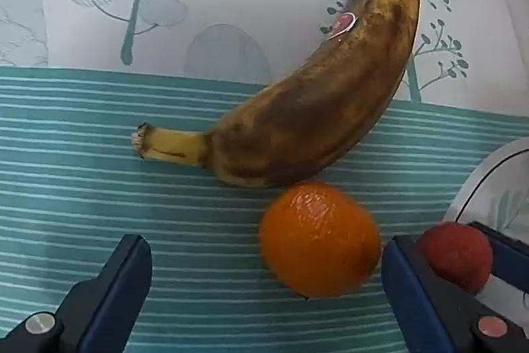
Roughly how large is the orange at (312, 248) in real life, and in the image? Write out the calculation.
Real span ≈ 3.5 cm
Edges: (283, 285), (353, 199)
Apparent span = √((353 − 283)² + (285 − 199)²) = 111 px
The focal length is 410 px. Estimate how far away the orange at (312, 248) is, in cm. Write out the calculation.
Distance = focal length × real span / apparent span = 410 × 3.5 / 111 = 12.9 cm
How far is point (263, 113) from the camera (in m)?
0.13
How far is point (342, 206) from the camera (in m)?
0.12
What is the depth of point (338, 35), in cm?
14.7
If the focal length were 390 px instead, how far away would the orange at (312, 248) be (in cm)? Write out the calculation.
Distance = focal length × real span / apparent span = 390 × 3.5 / 111 = 12.3 cm
